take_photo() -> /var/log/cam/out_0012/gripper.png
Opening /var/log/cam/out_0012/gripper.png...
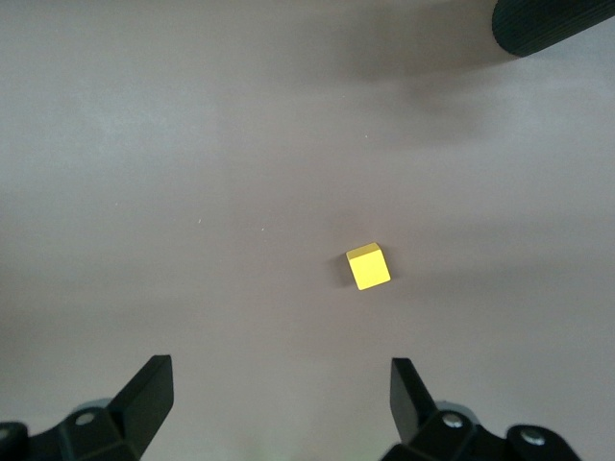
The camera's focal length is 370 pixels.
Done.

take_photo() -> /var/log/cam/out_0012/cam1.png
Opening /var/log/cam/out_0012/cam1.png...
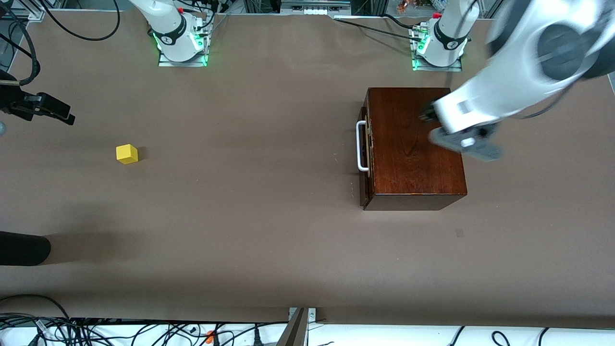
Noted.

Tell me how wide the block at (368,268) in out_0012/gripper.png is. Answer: 5.2 centimeters
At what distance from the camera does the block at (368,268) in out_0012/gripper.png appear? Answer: 54.2 centimeters
